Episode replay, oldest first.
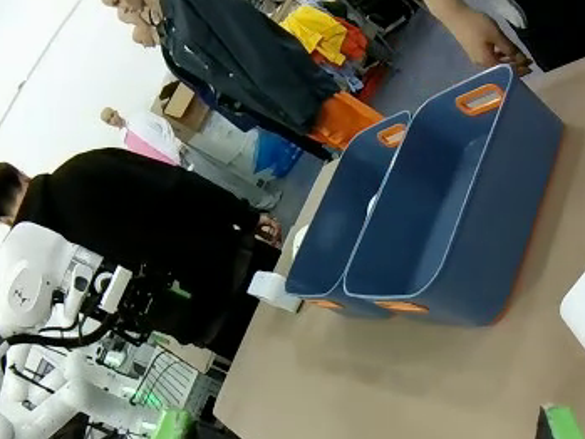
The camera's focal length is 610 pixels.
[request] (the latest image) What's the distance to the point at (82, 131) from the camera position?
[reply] 490 centimeters
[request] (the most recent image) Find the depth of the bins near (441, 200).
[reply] 77 centimeters
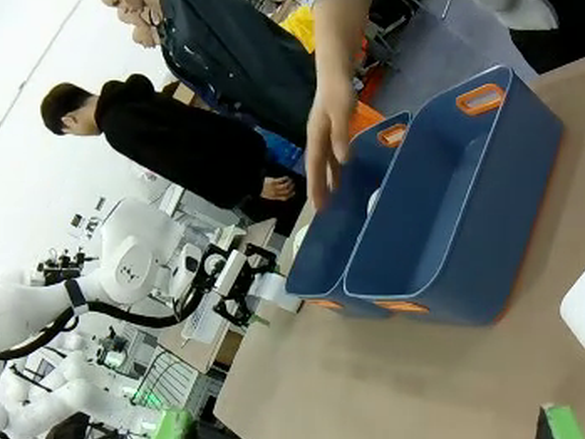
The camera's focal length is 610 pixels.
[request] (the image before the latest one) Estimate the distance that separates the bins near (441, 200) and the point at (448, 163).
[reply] 5 centimeters
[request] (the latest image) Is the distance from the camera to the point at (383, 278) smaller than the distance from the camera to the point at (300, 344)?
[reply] Yes
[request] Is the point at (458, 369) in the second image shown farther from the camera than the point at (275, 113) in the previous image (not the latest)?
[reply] No
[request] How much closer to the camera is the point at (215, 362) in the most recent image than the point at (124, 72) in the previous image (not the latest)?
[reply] 291 centimeters
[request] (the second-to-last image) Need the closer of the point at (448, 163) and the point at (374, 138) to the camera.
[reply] The point at (448, 163)
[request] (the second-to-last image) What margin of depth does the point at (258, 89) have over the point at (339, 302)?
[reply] 156 centimeters
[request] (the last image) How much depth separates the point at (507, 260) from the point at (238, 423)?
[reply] 50 centimeters
